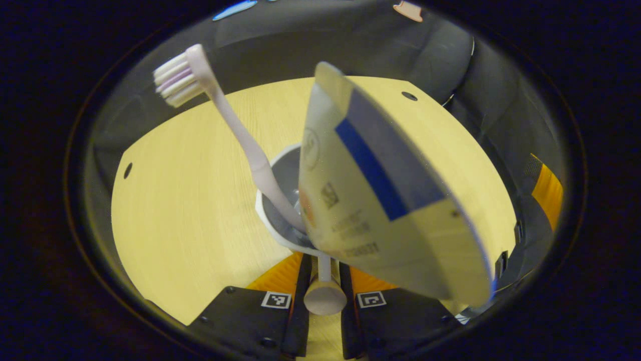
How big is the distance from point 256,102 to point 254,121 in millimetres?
85

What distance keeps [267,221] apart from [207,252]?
178 millimetres

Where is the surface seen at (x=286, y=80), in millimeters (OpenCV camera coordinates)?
(-100, -339, 362)

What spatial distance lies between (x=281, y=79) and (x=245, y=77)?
10.7 cm

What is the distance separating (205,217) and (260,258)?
0.357 feet

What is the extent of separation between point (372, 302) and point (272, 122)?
1.041ft

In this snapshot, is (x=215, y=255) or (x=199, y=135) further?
(x=199, y=135)

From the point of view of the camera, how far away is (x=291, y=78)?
0.362 metres

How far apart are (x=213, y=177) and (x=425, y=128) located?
46.0 cm

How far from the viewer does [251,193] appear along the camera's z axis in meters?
0.207

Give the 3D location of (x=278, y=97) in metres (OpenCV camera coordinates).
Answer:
(-0.100, -0.233, 0.315)

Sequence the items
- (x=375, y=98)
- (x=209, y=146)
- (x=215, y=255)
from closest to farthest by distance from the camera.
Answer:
(x=215, y=255), (x=209, y=146), (x=375, y=98)

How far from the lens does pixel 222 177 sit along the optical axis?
8.51 inches

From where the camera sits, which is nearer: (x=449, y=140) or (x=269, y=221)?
(x=269, y=221)

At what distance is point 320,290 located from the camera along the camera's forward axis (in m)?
0.070

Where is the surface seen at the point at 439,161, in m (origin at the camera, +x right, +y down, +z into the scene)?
(0.247, -0.054, 0.265)

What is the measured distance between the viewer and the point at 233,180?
0.215 m

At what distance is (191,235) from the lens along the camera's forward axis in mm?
171

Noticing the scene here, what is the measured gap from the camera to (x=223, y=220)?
0.188 metres

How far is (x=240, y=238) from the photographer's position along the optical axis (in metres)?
0.179

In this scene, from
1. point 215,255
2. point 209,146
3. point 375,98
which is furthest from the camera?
point 375,98

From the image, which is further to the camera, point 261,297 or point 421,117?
point 421,117

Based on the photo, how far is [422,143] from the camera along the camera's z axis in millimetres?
283
